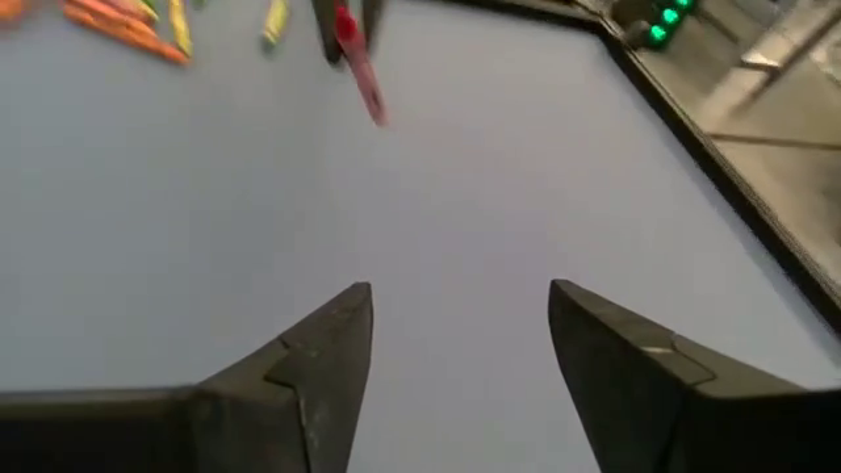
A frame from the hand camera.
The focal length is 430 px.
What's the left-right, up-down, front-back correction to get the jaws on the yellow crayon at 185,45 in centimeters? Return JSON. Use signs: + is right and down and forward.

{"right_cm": -19.3, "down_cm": -7.8, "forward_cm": 26.4}

